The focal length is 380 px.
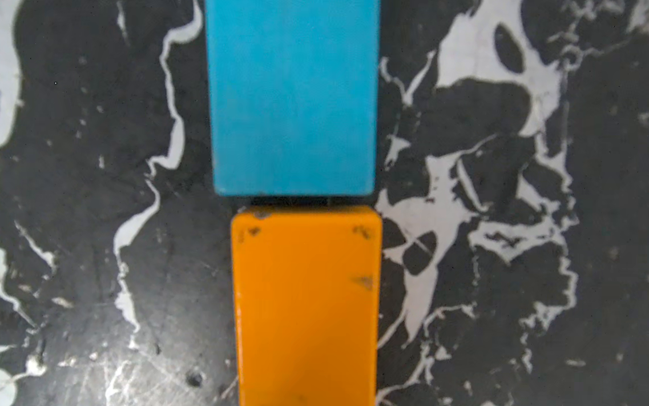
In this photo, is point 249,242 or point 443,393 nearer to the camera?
point 249,242

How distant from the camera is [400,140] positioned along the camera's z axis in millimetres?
85

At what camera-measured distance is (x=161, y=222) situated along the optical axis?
0.084 m

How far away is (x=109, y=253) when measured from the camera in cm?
8.4

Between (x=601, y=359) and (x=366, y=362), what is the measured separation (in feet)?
0.210

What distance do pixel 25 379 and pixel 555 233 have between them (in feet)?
0.421

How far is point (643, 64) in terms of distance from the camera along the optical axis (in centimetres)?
8.6

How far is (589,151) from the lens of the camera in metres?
0.087

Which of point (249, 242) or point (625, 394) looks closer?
point (249, 242)

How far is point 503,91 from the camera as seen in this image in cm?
8.5

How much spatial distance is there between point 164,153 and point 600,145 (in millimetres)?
94

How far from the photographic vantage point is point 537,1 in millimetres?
83

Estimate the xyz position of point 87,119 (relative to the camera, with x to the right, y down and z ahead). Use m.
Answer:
(-0.050, -0.016, 0.081)

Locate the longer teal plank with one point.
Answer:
(290,45)

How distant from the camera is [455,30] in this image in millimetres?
83

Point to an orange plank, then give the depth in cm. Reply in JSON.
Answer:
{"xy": [304, 361], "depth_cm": 6.9}

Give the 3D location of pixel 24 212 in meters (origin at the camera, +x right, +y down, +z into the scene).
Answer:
(-0.066, 0.002, 0.083)
